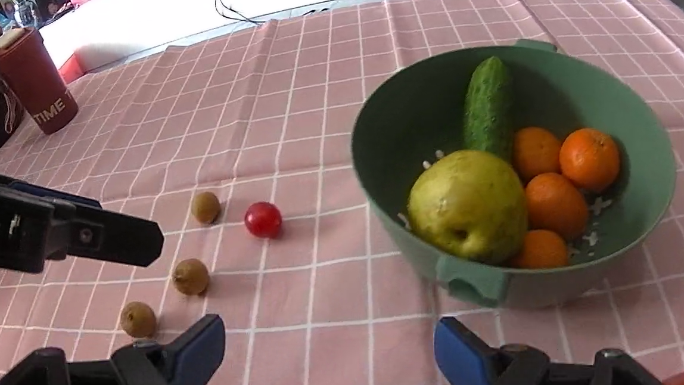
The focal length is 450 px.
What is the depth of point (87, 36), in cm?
167.5
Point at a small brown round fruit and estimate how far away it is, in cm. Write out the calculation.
Location: (190, 277)
Edge pixels: (185, 259), (194, 295)
Size in pixels = √((194 - 185)² + (295 - 259)²) = 37 px
Physical size ≈ 2.5 cm
Depth = focal length × physical size / size in pixels = 450 × 2.5 / 37 = 30.4 cm
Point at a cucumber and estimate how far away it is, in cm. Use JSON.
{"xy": [488, 107], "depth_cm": 27.1}
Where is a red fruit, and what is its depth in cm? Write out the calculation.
Location: (263, 217)
Edge pixels: (244, 220), (282, 220)
Size in pixels = 282 - 244 = 38 px
Physical size ≈ 2.7 cm
Depth = focal length × physical size / size in pixels = 450 × 2.7 / 38 = 32.0 cm
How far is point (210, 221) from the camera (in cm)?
34.7
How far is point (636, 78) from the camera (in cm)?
35.8
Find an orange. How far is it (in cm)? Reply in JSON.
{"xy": [591, 153], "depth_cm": 24.5}
